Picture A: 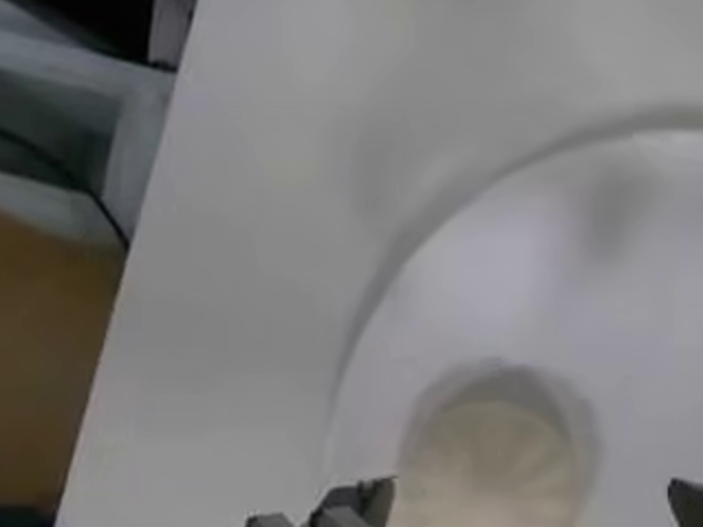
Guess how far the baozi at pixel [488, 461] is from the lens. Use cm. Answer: 29.3
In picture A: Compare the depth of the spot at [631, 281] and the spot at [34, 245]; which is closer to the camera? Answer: spot at [631, 281]
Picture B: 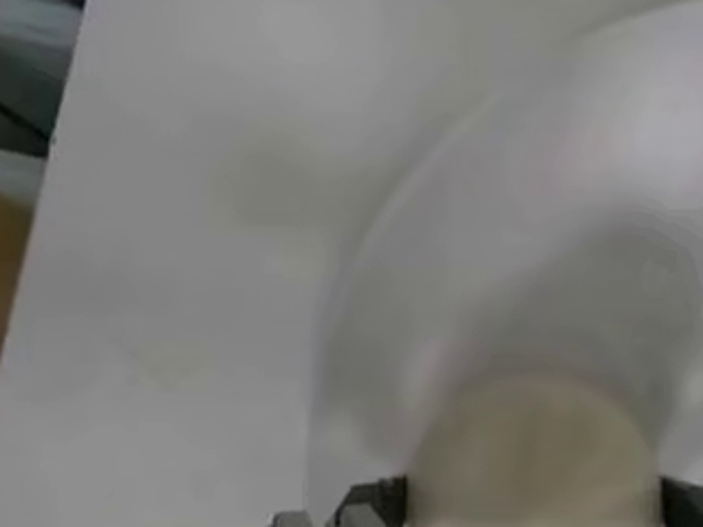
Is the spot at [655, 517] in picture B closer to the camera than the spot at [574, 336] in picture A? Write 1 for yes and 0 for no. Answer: 1
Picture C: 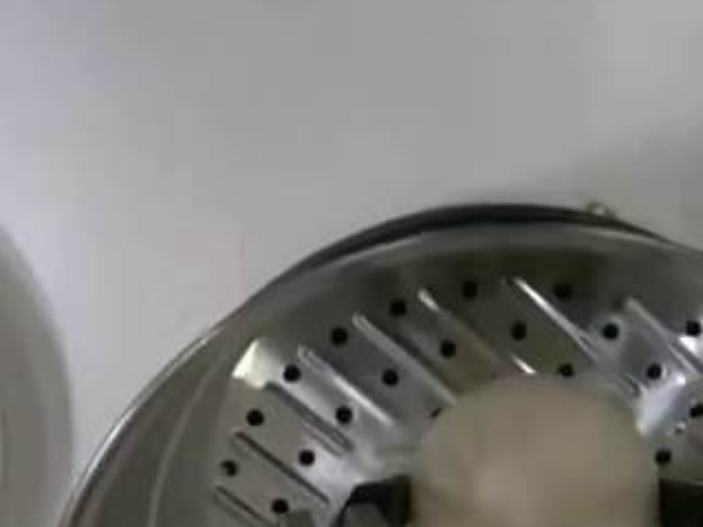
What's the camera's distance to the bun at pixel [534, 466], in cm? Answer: 21.7
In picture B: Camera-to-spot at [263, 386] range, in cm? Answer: 26.5
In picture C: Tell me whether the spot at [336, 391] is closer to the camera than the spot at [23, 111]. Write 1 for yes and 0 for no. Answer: 1
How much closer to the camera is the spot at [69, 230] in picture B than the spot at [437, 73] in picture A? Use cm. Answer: 7.6
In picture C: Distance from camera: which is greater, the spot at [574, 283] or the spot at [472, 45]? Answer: spot at [472, 45]
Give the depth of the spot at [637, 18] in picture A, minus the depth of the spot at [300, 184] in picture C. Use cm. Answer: -7.3
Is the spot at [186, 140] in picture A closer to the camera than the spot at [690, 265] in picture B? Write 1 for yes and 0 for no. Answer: 0
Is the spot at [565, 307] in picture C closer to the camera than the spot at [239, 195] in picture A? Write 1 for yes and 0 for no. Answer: 1
